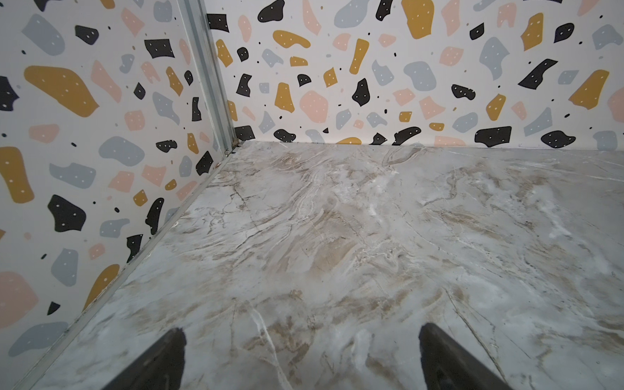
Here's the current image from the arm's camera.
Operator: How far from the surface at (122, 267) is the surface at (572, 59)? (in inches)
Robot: 28.3 inches
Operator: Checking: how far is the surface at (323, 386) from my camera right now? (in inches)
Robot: 6.6 inches
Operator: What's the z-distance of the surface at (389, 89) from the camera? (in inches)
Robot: 17.6 inches
